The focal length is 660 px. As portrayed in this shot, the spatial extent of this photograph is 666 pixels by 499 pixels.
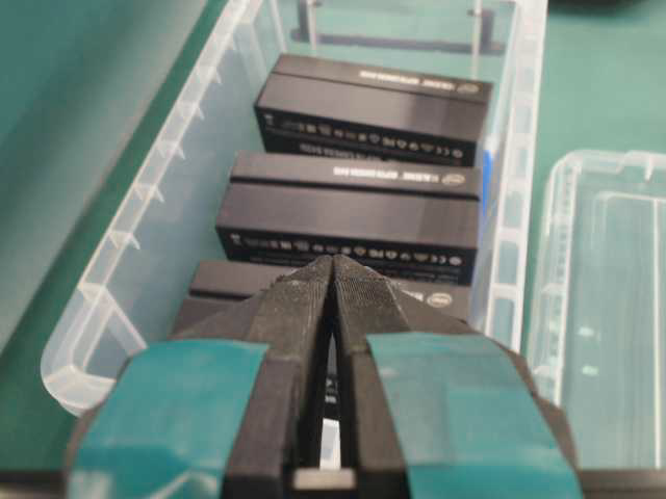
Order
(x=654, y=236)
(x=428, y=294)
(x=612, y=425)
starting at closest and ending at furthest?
(x=428, y=294), (x=612, y=425), (x=654, y=236)

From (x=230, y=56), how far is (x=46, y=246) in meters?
0.223

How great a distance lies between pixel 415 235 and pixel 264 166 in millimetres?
96

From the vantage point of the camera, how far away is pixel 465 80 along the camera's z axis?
16.09 inches

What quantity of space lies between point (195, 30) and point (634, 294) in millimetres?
471

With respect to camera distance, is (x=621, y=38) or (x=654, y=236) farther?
(x=621, y=38)

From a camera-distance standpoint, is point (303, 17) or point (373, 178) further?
point (303, 17)

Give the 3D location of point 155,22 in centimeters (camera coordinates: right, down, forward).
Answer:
(-15.0, -20.1, 59.6)

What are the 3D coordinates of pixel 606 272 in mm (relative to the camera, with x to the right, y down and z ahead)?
(198, 20, 459)

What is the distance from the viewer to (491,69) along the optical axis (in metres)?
0.427

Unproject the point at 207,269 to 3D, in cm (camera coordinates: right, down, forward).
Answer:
(-5.9, 1.3, 34.2)

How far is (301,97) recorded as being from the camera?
0.412 meters

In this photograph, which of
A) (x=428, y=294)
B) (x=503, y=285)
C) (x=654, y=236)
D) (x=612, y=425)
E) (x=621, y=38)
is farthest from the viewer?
(x=621, y=38)

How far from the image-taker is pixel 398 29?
1.402 ft

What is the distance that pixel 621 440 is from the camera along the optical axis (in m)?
0.391

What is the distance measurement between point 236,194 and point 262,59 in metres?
0.110

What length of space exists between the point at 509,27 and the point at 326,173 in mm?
146

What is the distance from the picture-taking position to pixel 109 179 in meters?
0.556

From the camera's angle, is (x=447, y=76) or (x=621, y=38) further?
(x=621, y=38)

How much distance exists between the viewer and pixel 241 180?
374 mm

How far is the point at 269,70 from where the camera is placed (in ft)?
1.427

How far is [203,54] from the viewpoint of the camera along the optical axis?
1.238ft

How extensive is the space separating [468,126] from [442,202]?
0.197 feet
